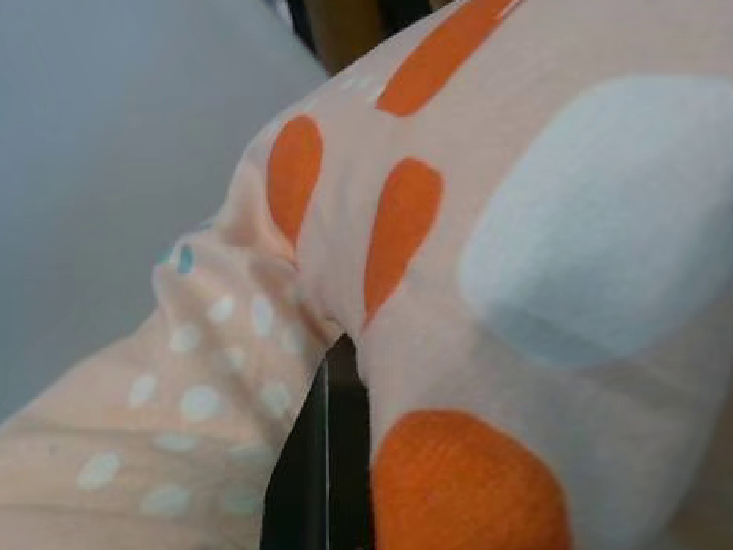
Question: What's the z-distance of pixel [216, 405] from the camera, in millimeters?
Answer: 114

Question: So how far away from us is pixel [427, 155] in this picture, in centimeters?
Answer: 6.7

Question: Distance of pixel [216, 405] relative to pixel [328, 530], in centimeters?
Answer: 5.3

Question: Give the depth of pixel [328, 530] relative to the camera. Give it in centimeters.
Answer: 6.6

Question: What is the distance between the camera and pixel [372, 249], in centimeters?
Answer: 7.1

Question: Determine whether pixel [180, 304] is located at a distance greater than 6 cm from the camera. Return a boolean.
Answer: True

